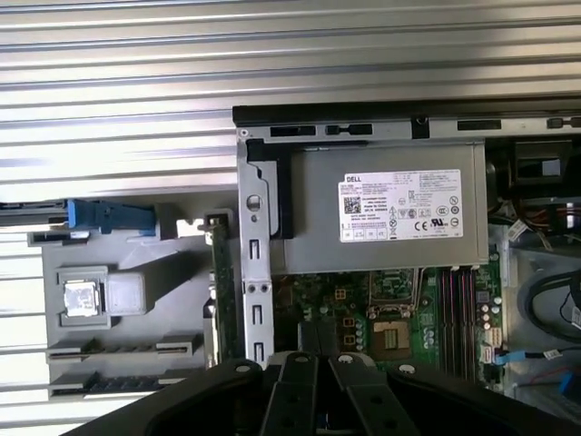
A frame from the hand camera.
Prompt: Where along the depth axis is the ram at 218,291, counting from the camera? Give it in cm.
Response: It's 29.9cm away.

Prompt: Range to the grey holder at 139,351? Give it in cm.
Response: Depth: 35.7cm.

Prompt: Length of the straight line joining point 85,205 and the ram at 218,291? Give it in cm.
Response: Close to 12.3cm.

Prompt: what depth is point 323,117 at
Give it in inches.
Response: Maybe 8.3in.

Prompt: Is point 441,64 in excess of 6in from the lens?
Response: yes

